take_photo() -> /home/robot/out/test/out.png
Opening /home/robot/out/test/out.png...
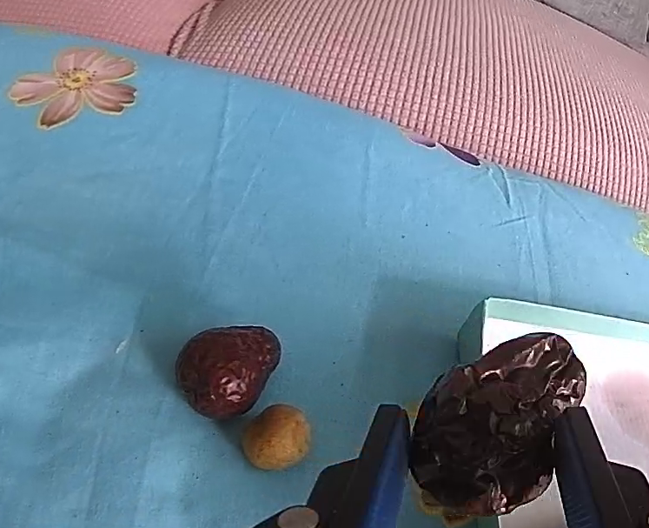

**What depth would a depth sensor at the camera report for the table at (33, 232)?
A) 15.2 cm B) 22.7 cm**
B) 22.7 cm

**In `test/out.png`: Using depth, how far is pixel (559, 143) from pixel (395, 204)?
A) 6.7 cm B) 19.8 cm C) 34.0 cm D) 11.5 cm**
B) 19.8 cm

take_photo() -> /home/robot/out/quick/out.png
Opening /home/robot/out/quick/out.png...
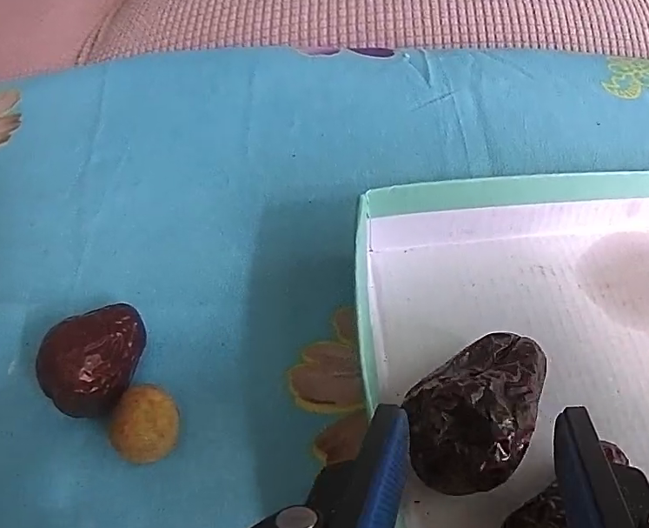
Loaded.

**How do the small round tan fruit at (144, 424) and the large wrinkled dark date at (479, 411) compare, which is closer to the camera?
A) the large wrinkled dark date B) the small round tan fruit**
A) the large wrinkled dark date

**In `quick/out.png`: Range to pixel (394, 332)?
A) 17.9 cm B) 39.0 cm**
A) 17.9 cm

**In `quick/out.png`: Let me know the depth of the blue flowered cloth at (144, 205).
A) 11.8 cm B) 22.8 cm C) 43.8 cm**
B) 22.8 cm

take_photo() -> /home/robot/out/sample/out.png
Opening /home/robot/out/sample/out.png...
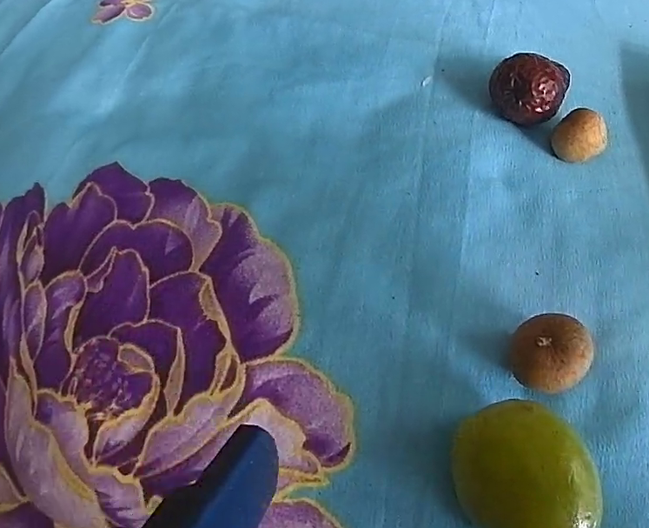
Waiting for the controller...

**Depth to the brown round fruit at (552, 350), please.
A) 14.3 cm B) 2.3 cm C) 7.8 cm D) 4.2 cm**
A) 14.3 cm

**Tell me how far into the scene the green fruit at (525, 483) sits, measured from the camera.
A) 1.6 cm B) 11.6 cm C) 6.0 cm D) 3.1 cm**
B) 11.6 cm

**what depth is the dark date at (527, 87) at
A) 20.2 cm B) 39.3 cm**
A) 20.2 cm

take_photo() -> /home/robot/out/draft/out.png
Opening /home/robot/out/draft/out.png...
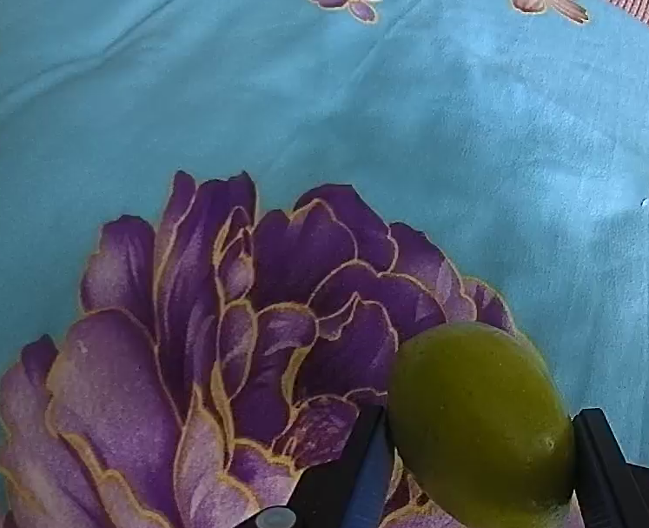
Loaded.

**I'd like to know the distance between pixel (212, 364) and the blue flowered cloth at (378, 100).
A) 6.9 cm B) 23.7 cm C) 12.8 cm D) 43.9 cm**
C) 12.8 cm

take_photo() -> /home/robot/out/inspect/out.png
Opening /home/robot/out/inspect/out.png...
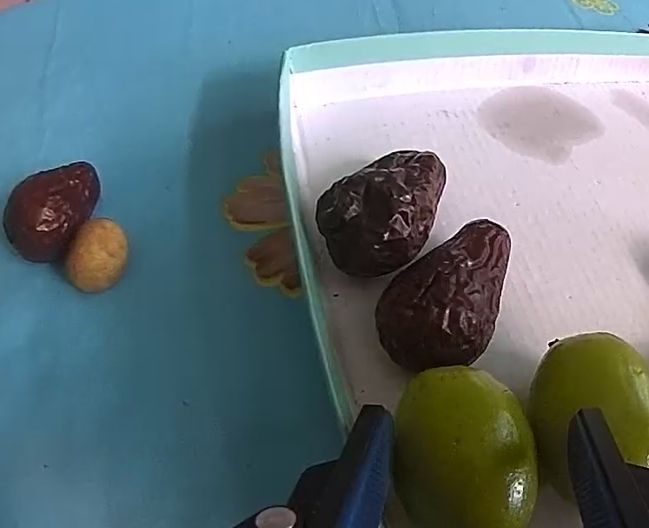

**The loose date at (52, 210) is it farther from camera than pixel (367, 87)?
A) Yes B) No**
B) No

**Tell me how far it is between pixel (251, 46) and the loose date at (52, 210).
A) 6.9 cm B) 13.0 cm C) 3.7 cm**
B) 13.0 cm

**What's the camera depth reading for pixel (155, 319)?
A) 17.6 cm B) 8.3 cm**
A) 17.6 cm

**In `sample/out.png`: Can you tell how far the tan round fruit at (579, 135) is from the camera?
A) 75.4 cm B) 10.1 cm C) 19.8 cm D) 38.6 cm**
C) 19.8 cm

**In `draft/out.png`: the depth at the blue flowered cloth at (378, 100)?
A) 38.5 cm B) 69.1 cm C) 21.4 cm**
C) 21.4 cm

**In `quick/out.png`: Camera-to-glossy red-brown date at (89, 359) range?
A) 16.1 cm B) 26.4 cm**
A) 16.1 cm

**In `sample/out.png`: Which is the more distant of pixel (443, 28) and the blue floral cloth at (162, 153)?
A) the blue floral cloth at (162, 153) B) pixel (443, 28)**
B) pixel (443, 28)

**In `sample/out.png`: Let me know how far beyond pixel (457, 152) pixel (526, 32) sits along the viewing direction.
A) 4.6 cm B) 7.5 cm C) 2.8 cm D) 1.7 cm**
A) 4.6 cm

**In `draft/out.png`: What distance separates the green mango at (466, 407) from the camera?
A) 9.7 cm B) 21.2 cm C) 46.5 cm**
A) 9.7 cm

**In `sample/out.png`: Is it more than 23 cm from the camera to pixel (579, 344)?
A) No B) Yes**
A) No

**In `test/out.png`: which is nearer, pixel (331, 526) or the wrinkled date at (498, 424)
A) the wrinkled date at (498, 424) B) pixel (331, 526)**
B) pixel (331, 526)

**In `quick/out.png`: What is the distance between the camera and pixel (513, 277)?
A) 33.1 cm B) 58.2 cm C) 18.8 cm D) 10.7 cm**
C) 18.8 cm

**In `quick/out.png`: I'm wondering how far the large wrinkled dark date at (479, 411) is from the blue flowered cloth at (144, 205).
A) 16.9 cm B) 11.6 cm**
A) 16.9 cm

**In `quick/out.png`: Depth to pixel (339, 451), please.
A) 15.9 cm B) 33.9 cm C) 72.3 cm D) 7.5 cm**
A) 15.9 cm

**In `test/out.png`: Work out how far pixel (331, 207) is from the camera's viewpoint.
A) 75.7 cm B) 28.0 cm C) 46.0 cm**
B) 28.0 cm

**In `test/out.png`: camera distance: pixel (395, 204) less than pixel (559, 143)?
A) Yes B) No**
A) Yes

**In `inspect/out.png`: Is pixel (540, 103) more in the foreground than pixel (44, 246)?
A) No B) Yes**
A) No

